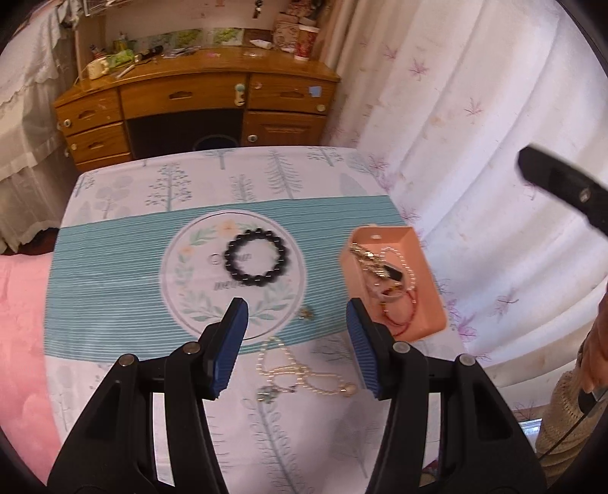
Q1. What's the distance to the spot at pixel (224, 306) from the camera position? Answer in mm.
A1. Approximately 272 mm.

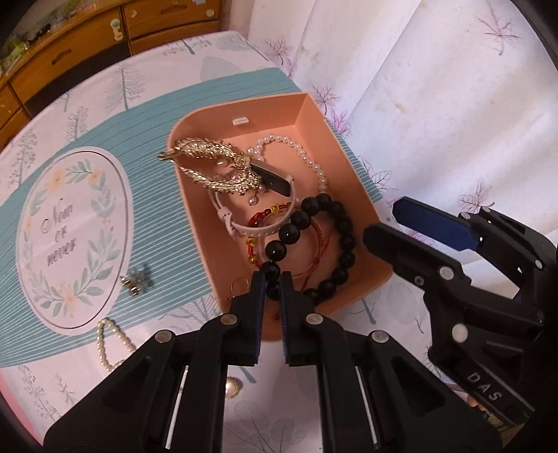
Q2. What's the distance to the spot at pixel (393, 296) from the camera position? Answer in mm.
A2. Approximately 181 mm.

